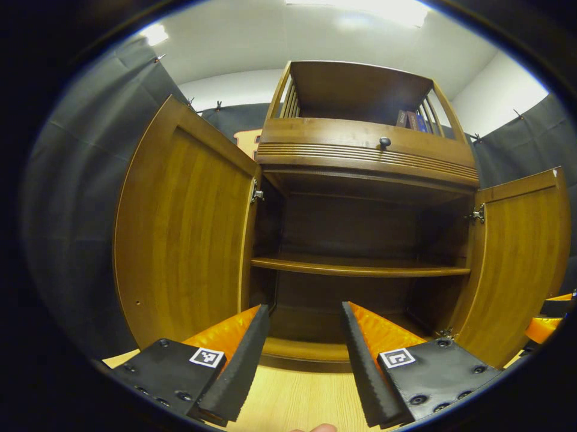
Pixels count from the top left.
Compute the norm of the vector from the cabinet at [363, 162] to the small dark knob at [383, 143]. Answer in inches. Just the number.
2.8
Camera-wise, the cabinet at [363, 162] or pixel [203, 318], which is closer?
pixel [203, 318]
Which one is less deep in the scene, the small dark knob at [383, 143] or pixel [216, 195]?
pixel [216, 195]
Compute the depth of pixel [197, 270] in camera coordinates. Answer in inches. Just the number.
9.0
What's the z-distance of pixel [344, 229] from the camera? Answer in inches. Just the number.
27.0
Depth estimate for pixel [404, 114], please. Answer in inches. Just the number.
21.6
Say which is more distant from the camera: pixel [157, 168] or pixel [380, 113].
pixel [380, 113]
